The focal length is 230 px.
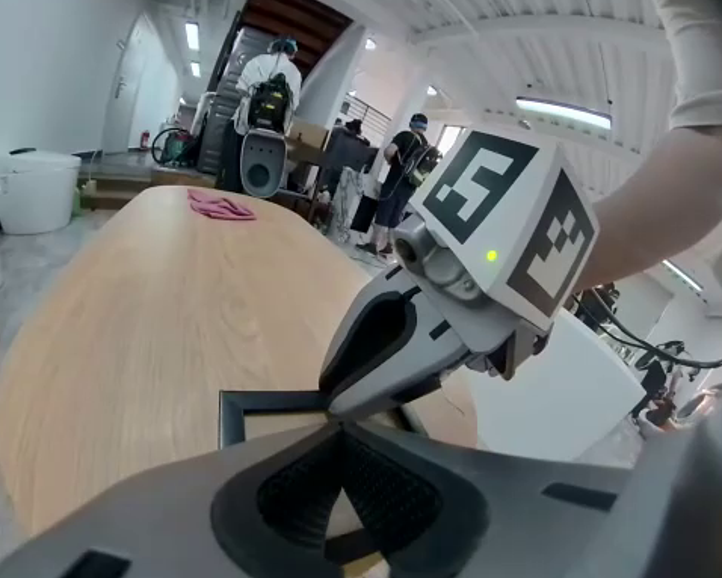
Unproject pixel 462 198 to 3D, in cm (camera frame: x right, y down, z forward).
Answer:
(4.9, -4.3, 10.3)

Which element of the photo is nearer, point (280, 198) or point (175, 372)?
point (175, 372)

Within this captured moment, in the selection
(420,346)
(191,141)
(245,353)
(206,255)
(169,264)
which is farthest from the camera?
(191,141)

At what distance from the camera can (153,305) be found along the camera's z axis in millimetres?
163

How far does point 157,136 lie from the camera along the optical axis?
1.864m

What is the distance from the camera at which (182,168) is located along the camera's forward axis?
1.941 metres

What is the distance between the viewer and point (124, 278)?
0.557 ft

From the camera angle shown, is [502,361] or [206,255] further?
[206,255]

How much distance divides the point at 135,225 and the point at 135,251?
0.363 ft

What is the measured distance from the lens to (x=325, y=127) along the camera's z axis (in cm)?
242.4

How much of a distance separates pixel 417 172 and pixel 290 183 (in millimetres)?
1466

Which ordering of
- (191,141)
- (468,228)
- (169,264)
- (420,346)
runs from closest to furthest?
(468,228), (420,346), (169,264), (191,141)

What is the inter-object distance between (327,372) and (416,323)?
0.247ft

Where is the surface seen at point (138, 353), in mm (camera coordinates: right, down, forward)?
(-163, 45, 118)

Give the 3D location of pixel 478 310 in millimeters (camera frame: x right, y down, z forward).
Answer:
(58, 10, 109)

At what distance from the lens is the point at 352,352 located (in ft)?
0.537

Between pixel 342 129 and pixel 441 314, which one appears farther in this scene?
pixel 342 129

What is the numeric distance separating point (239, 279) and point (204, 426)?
198 millimetres

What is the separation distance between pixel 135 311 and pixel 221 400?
12.6 cm

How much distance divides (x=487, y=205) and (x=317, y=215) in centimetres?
273.8

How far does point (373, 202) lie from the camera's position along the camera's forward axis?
259.0cm

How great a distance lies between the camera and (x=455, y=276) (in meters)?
0.115

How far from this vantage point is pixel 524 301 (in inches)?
3.27
